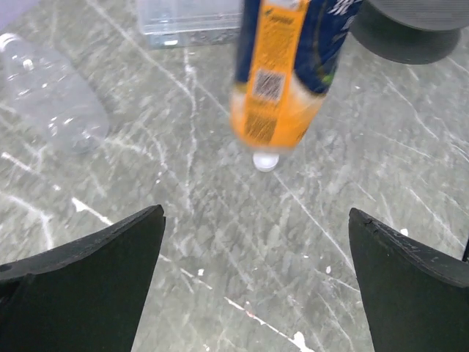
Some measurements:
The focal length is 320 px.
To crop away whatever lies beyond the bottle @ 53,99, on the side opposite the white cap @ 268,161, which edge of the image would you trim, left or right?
left
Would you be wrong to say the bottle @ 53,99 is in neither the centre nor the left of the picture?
yes
